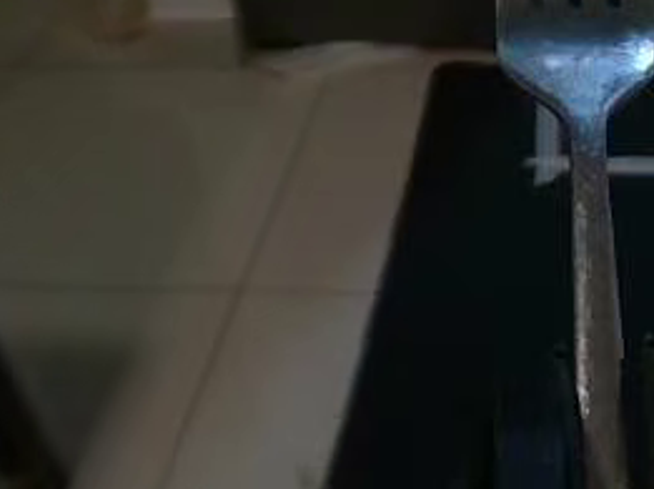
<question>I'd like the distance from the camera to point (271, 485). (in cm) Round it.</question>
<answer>99cm.</answer>
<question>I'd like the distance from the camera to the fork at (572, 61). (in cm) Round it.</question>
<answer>12cm.</answer>
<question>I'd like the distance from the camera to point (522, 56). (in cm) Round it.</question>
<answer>13cm.</answer>
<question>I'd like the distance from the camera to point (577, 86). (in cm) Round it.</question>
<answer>12cm.</answer>
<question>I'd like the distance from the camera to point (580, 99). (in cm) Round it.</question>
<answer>12cm.</answer>
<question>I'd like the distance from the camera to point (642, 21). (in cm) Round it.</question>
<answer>13cm.</answer>
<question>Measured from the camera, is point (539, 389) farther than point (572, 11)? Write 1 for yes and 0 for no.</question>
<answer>0</answer>
